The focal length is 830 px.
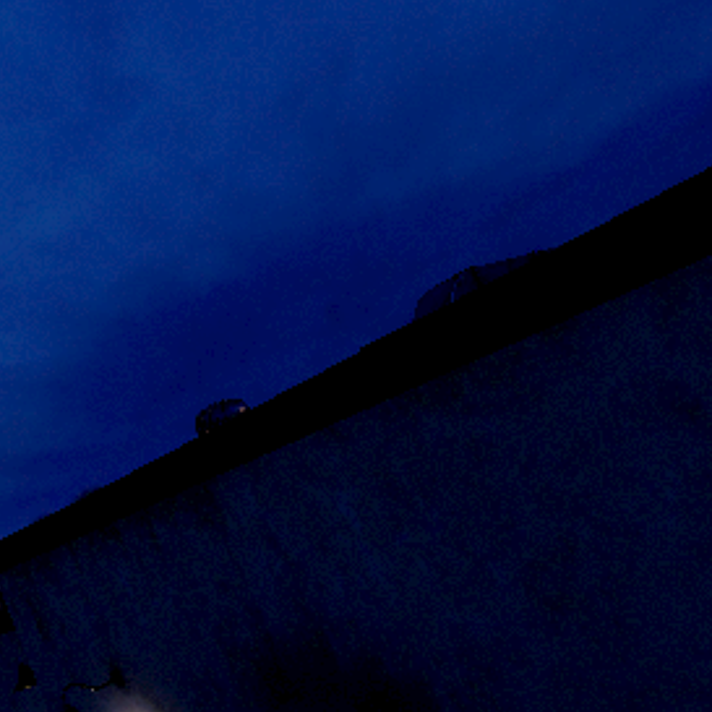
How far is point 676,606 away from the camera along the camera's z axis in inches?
136

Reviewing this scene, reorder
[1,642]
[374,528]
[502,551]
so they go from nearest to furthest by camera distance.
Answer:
[502,551], [374,528], [1,642]

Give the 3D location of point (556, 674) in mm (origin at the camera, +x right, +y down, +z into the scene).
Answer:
(904, 1469, 3845)

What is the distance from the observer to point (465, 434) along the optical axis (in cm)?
392

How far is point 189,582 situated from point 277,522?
1.13m

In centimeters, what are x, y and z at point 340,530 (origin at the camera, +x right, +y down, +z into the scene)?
(-10, 97, 452)

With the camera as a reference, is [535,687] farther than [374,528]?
No

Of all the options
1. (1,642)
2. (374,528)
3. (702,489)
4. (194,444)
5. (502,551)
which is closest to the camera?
(702,489)

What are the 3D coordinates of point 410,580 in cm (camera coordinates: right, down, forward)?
(27, 117, 428)

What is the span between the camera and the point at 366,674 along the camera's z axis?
15.1 feet

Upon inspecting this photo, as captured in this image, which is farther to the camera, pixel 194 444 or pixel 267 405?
pixel 194 444

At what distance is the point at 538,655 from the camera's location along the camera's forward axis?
12.8ft

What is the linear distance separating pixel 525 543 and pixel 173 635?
3.09 meters

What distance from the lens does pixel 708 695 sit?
3435mm

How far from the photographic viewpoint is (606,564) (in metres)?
3.60

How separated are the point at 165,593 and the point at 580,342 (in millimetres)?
3601

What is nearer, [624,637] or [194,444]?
[624,637]

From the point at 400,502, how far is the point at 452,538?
1.06 ft

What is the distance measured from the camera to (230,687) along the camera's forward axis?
5.46m

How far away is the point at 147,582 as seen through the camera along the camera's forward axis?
19.2ft

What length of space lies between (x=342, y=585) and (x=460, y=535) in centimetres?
89

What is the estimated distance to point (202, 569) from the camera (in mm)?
5394

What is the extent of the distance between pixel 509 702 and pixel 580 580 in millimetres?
818
